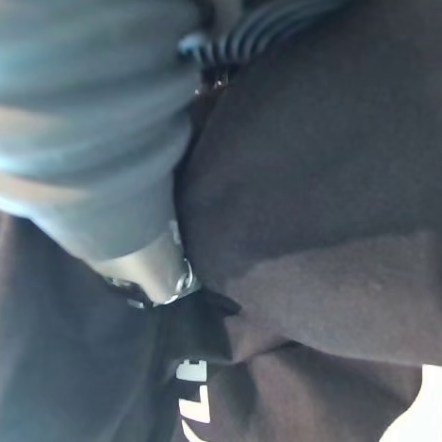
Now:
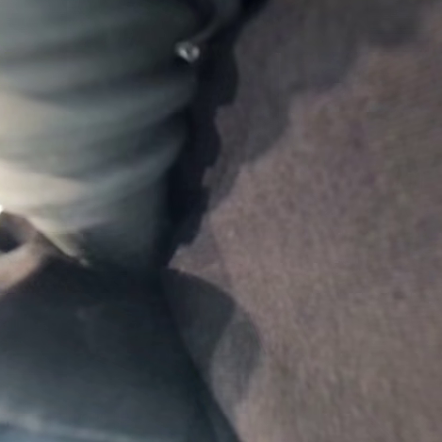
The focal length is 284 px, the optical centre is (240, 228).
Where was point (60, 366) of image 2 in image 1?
out of view
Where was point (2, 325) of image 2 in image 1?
out of view
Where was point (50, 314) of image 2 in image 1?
out of view
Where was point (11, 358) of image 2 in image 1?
out of view
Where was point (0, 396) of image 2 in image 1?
out of view
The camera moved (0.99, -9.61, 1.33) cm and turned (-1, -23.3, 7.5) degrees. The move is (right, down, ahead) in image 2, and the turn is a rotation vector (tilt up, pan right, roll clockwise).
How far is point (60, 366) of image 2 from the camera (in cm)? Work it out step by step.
Match in image 1: out of view, so can't triangulate
Depth by eye: about 6.9 cm
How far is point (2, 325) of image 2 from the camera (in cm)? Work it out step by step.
Match in image 1: out of view, so can't triangulate
Depth by eye: about 6.8 cm
